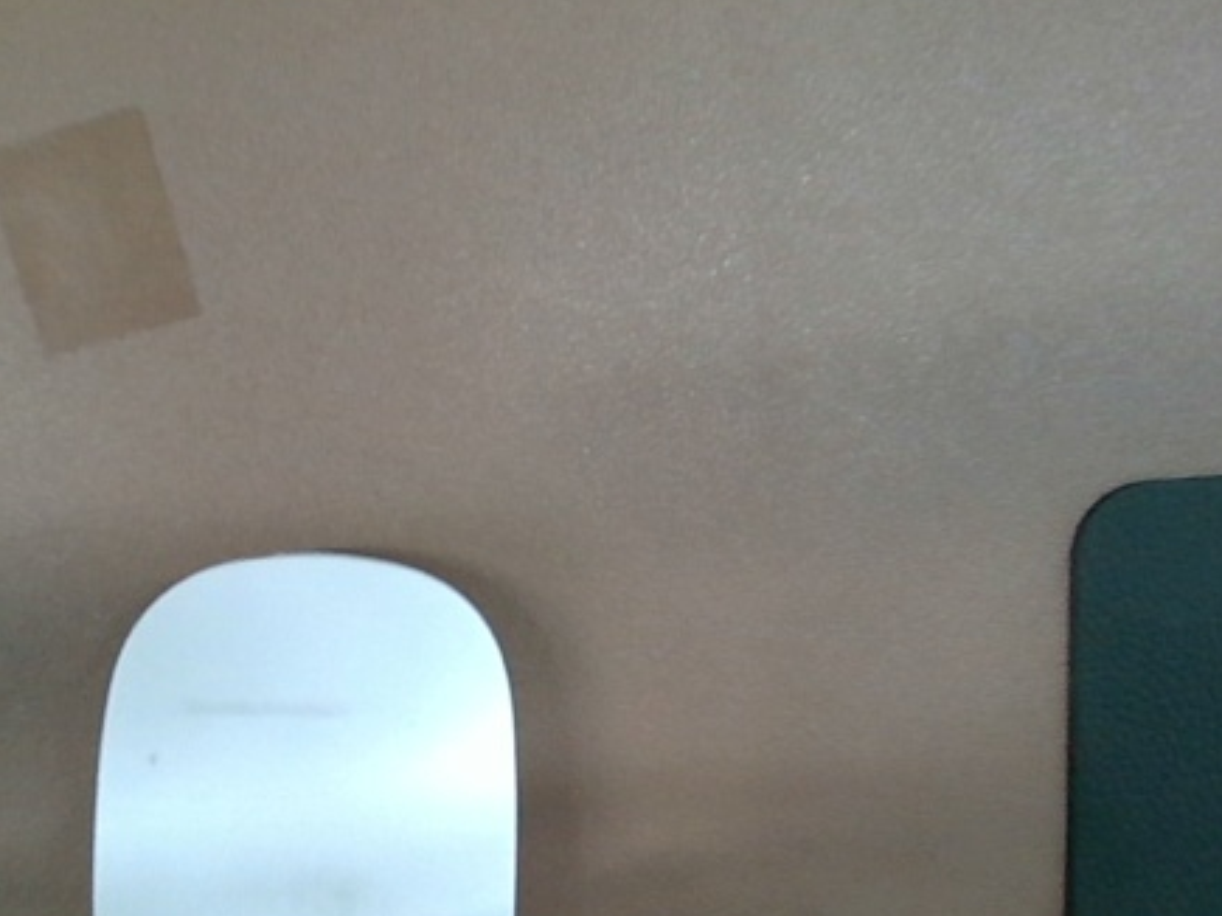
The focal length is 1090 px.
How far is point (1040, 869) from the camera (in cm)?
17.1
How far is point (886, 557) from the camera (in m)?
0.163
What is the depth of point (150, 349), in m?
0.156
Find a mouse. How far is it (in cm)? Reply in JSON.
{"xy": [307, 903], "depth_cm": 15.0}
